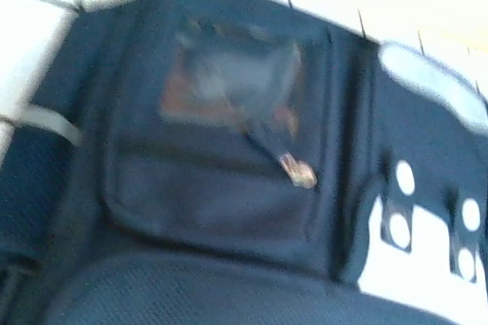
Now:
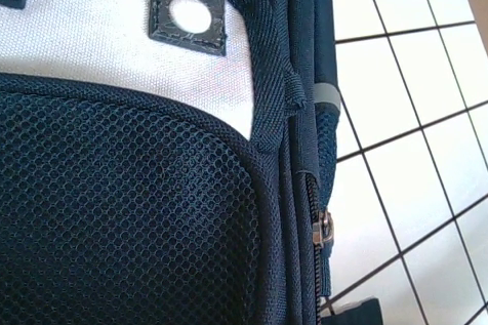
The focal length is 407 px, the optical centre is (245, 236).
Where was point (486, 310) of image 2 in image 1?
out of view
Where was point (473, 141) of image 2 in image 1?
out of view
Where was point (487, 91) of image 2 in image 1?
out of view
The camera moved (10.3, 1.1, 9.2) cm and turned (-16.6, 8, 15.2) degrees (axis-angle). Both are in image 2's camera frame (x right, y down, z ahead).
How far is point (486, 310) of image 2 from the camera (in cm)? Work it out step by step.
In image 1: out of view, so can't triangulate
Estimated depth ≈ 42.9 cm
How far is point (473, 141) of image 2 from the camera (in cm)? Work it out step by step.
In image 1: out of view, so can't triangulate
Estimated depth ≈ 46.5 cm
